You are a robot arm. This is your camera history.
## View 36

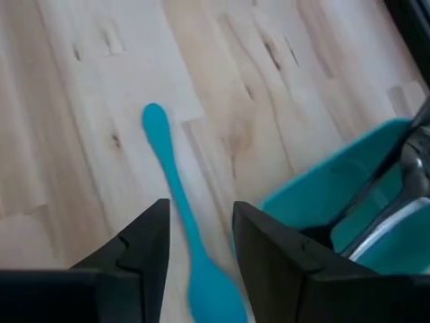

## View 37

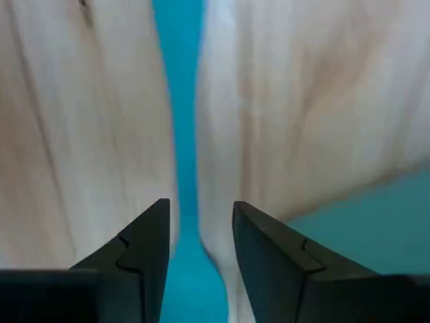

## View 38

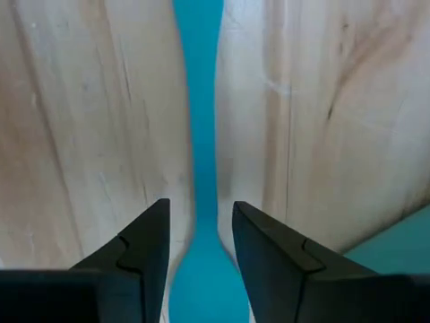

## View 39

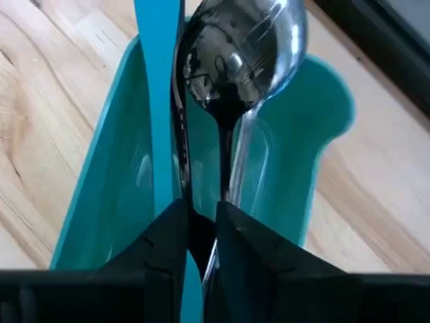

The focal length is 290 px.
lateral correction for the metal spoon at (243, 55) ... Right.
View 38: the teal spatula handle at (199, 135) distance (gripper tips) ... 3 centimetres.
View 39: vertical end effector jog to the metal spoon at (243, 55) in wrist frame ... Up 6 centimetres.
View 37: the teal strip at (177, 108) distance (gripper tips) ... 4 centimetres.
